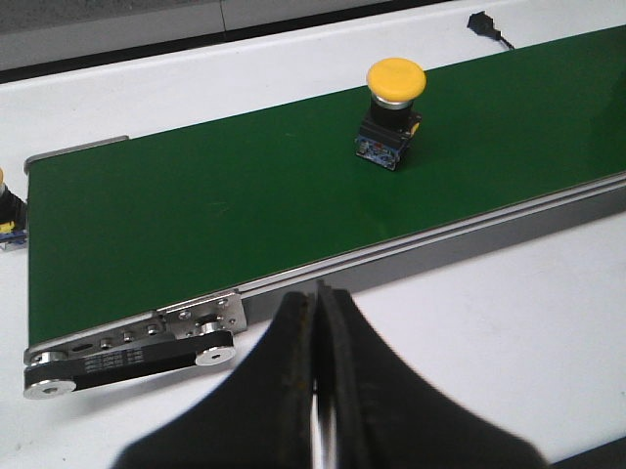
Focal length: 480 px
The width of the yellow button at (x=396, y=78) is 0.04 meters.
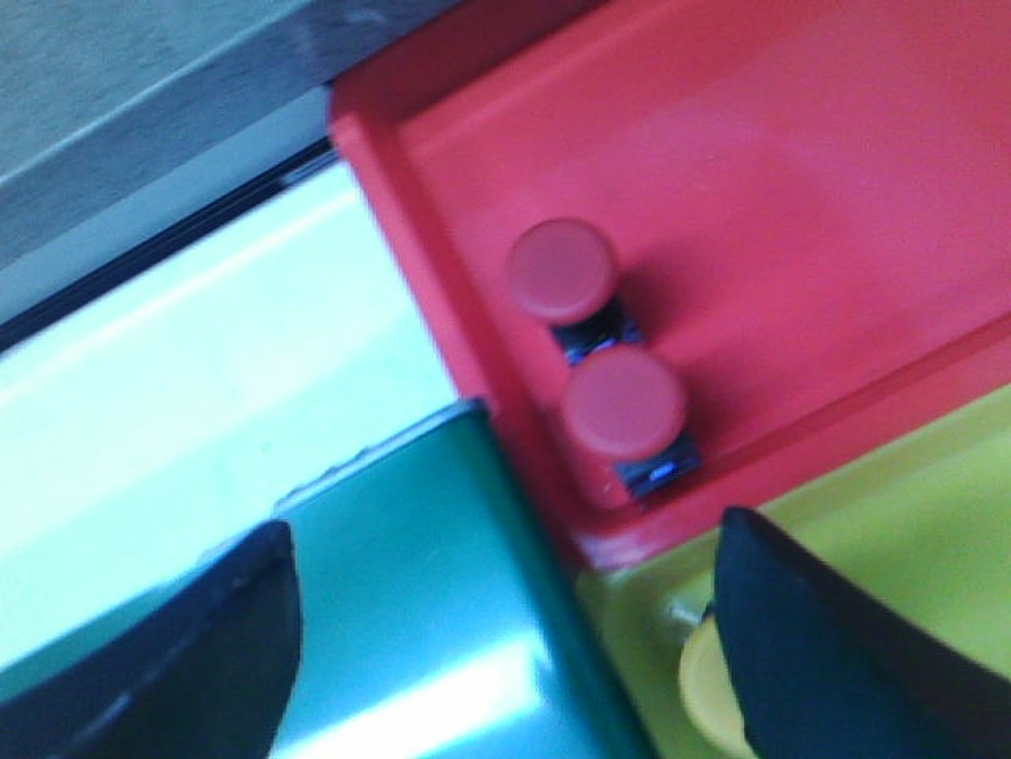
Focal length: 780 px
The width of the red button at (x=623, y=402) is 0.04 meters.
